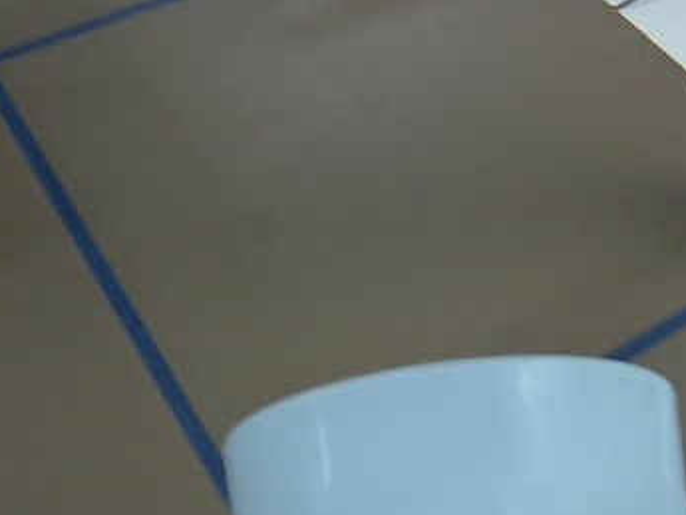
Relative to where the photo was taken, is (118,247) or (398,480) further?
(118,247)

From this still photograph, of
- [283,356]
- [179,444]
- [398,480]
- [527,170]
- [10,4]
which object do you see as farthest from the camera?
[10,4]

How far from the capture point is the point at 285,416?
0.12 meters

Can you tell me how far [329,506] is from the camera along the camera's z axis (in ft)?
0.37

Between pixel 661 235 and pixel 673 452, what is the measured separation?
434 mm

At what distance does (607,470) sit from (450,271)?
408 mm

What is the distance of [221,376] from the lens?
1.575ft

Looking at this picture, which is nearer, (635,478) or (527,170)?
(635,478)

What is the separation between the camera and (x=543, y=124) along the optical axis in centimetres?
59.1

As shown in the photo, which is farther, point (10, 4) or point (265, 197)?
point (10, 4)

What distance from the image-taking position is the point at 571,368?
4.59 inches

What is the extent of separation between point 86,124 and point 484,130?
0.25m

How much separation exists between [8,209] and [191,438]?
189 mm

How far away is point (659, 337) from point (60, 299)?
327 mm

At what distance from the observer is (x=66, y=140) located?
583 mm

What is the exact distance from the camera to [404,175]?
565 mm

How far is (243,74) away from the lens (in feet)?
2.03

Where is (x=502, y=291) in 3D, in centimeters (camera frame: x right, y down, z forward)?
(8.9, 1.9, 51.1)

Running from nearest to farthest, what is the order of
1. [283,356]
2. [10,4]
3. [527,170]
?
[283,356] → [527,170] → [10,4]

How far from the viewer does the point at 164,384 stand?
1.565ft

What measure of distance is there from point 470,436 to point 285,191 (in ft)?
1.49

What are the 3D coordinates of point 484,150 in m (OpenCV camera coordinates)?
(0.089, -0.067, 0.577)

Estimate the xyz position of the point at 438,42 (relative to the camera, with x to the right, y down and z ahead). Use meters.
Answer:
(0.066, -0.146, 0.639)
